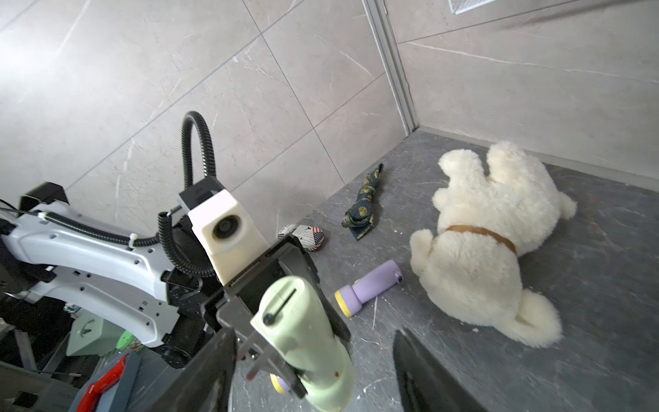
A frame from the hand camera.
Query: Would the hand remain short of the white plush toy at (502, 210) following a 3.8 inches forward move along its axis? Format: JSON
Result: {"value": true}
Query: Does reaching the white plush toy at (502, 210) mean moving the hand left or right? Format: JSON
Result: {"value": "right"}
